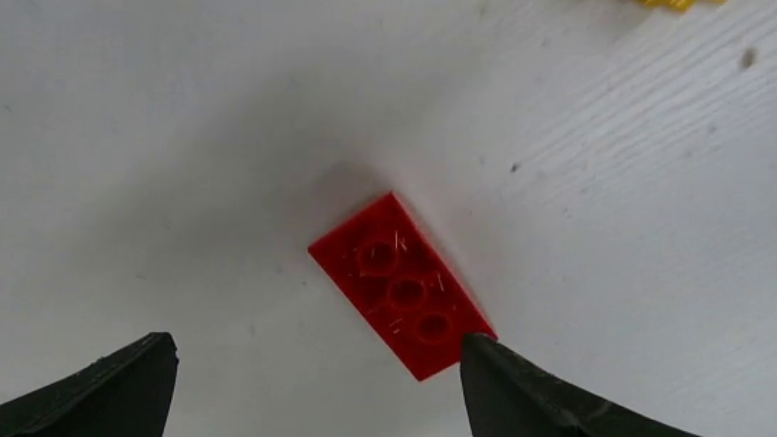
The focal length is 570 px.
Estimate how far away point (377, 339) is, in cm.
21.0
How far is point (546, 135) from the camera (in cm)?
16.8
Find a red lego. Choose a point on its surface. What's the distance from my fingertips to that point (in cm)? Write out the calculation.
Where the fingertips would meet: pixel (313, 345), depth ~ 14.9 cm
Red lego: pixel (377, 255), depth ~ 16.9 cm
Ahead = object depth - fingertip depth = 16.9 - 14.9 = 2.0 cm
Right of the fingertips ~ 1.9 cm
Down from the fingertips ~ -2.5 cm
Total distance = sqrt(ahead**2 + right**2 + down**2) = sqrt(2.0**2 + 1.9**2 + (-2.5)**2) = 3.7 cm
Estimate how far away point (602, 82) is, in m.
0.160
